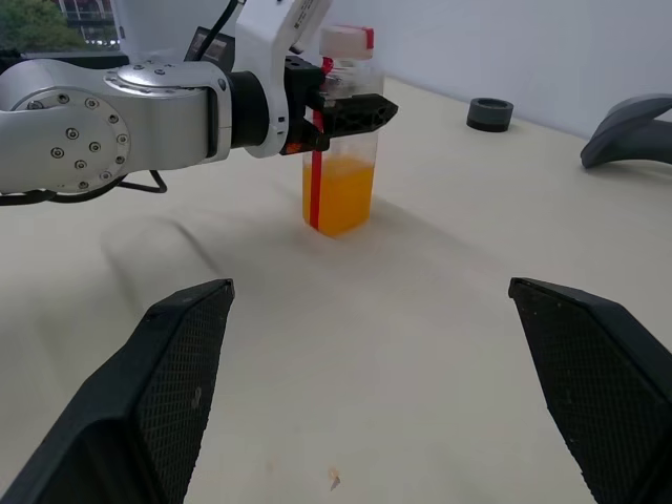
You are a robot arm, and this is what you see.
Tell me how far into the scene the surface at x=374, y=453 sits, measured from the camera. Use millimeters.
Approximately 200 mm.
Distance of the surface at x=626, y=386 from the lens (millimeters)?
Approximately 64 mm.
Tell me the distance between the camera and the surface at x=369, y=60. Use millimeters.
Approximately 304 mm.
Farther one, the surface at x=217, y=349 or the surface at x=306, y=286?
The surface at x=306, y=286.
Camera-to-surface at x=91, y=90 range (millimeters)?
Approximately 211 mm.
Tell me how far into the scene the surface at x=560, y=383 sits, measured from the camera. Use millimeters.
Approximately 83 mm.
